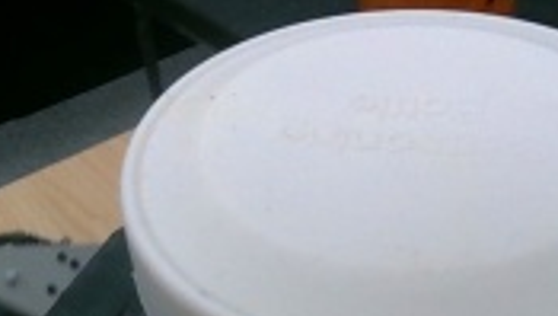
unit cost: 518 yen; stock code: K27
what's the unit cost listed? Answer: the unit cost is 518 yen.
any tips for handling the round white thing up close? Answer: grip it evenly around its smooth rim so it doesn't slip or tip over.
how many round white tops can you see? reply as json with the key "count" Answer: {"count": 1}
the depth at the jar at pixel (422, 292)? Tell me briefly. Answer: It's roughly 55 millimeters from the lens.
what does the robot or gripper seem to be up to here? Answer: it looks like it's reaching for or handling a white, round-topped container near a wooden surface.
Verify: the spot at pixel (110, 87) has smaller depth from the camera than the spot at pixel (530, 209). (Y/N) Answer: N.
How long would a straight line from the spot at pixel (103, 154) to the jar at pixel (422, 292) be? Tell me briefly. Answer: ~515 millimeters
